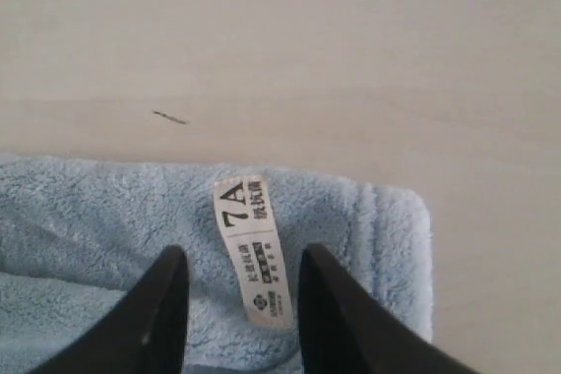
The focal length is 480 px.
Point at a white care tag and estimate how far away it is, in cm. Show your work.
Location: (244, 217)
Edge pixels: (236, 177), (270, 326)
Span in pixels = sqrt((270 - 236)**2 + (326 - 177)**2) = 153 px
Actual span ~ 5.9 cm
Distance = focal length * actual span / span in pixels = 480 * 5.9 / 153 = 18.5 cm
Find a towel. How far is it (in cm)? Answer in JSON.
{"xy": [41, 240], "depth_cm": 21.8}
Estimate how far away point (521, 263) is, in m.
0.167
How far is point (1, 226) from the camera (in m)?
0.223
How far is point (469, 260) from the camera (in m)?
0.171
